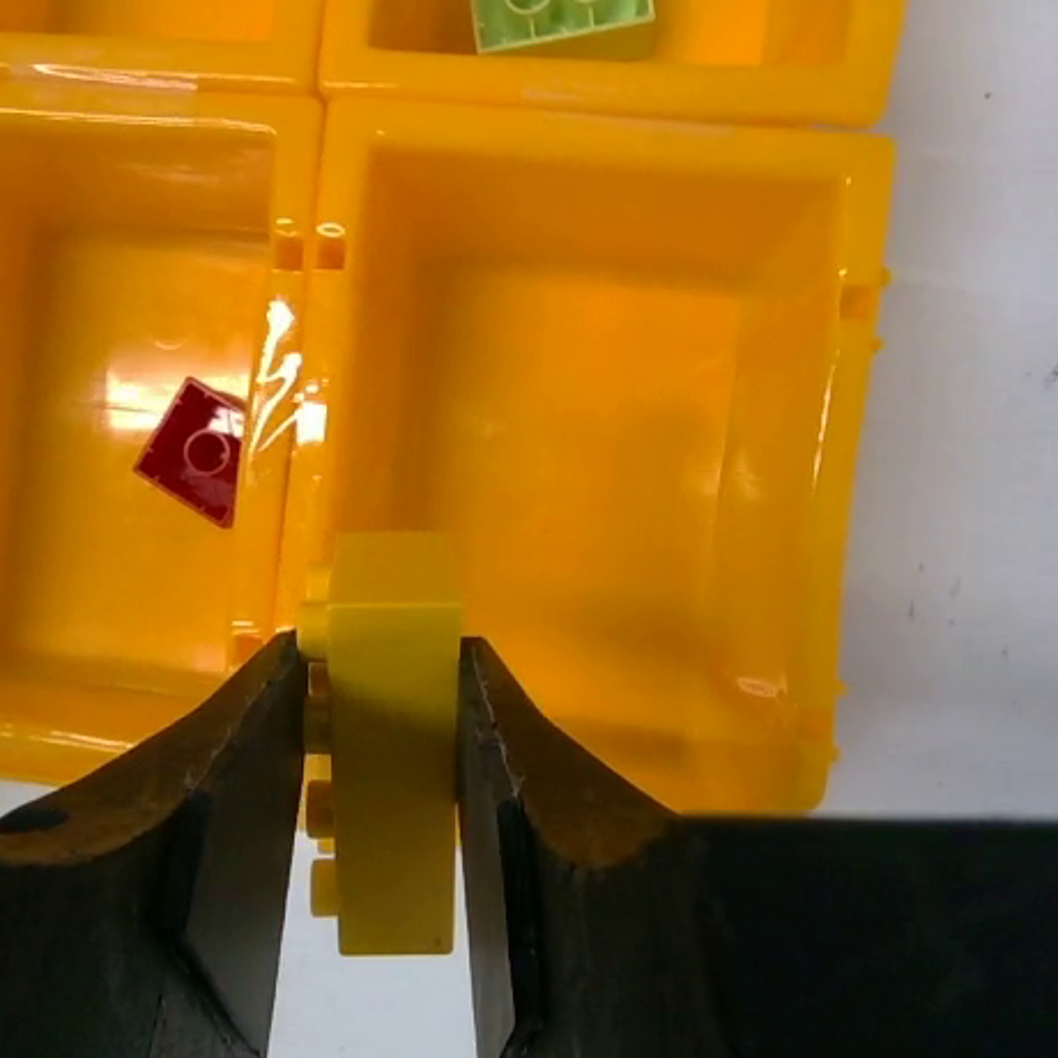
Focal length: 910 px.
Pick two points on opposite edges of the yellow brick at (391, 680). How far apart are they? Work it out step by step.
Actual span ≈ 6.9 cm
Endpoints: (391, 532), (391, 955)
Apparent span = 955 - 532 = 423 px
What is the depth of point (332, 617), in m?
0.13
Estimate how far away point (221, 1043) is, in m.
0.08
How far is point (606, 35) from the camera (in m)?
0.24
